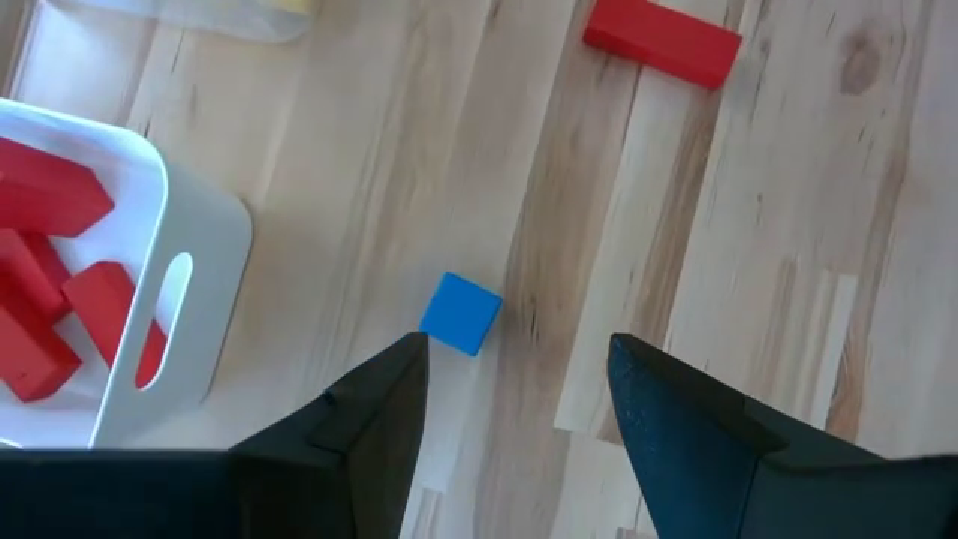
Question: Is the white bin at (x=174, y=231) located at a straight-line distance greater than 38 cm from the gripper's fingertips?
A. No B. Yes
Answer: A. No

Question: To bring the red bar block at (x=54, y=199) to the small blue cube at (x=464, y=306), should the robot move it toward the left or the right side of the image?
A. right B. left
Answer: A. right

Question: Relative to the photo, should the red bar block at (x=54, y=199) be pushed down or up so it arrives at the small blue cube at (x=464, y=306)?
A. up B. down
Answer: B. down

